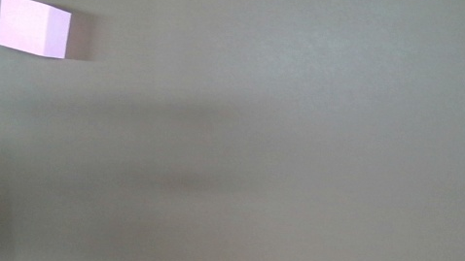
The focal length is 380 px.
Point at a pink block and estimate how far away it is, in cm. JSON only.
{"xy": [33, 26], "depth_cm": 46.0}
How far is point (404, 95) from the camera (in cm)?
52.5
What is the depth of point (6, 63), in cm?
53.0
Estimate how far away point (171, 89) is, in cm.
53.2
